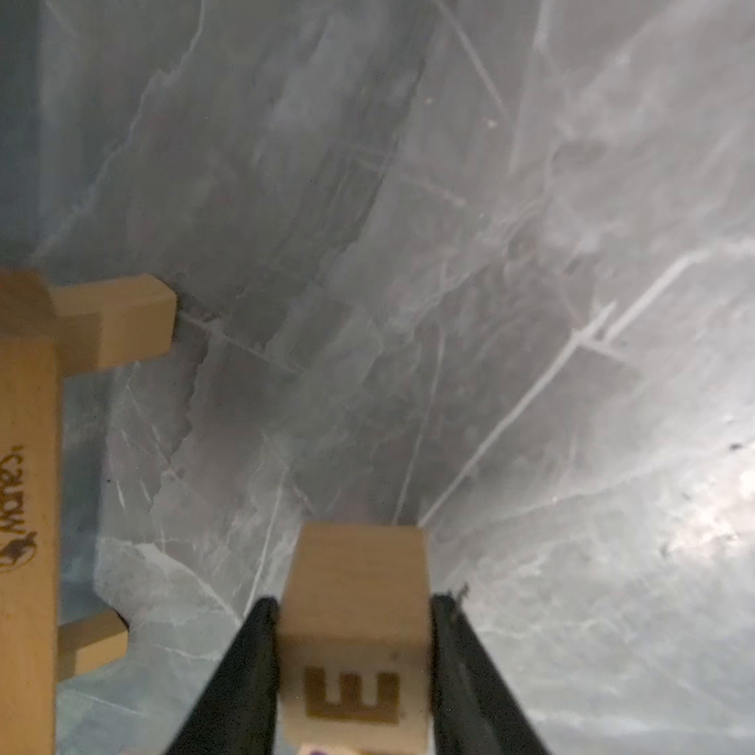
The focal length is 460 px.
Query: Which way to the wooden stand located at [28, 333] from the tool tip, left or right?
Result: left
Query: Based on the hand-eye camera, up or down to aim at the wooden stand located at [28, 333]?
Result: up
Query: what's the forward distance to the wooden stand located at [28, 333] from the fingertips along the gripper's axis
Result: 0.018 m
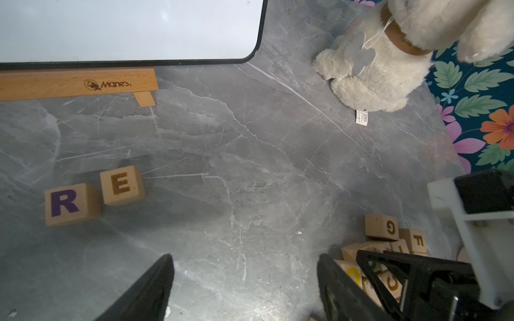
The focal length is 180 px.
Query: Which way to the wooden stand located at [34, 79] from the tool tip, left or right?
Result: left
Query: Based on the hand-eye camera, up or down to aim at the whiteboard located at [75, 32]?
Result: up
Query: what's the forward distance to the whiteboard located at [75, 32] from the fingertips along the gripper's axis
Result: 0.122 m
